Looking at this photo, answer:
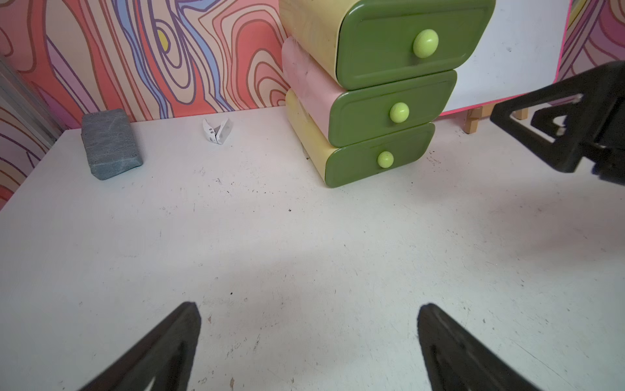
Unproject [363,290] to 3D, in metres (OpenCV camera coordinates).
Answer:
(0.059, 0.109, 0.258)

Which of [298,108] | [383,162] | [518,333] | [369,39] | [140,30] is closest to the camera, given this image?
[369,39]

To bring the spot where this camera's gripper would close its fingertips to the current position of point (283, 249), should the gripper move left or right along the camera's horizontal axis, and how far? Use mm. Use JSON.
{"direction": "left", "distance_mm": 40}

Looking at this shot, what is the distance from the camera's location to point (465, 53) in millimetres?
262

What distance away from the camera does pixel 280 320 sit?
237 millimetres

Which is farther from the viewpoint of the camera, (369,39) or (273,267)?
(273,267)

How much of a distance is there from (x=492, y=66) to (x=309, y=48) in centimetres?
37.5

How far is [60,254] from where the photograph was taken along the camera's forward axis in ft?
0.91

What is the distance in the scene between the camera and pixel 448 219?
0.32 m

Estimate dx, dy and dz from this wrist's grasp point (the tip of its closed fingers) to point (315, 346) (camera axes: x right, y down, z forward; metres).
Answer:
(0.001, 0.097, 0.127)

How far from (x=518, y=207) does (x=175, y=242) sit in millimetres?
509

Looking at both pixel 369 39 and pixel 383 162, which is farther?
pixel 383 162

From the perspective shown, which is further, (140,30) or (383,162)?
(140,30)

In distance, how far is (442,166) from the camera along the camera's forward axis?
0.40 m

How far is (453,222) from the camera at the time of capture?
1.053 feet

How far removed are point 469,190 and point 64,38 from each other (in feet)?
2.40

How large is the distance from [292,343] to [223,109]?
19.29 inches

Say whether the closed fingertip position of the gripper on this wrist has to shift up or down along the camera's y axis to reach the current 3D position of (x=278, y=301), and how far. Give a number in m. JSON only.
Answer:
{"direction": "down", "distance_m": 0.066}

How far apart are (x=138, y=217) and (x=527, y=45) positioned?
0.74m

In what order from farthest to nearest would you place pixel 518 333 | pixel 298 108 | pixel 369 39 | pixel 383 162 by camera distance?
pixel 298 108
pixel 383 162
pixel 518 333
pixel 369 39

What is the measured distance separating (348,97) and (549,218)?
0.36 metres

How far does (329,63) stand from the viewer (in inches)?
8.93

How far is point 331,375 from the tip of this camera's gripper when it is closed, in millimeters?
161

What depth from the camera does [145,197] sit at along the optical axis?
1.115 feet

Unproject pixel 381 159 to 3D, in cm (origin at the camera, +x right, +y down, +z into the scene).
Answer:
(10.3, -4.7, 33.6)

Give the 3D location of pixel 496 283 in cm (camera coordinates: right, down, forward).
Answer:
(22.3, 10.5, 26.6)

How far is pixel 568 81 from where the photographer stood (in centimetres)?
16.4
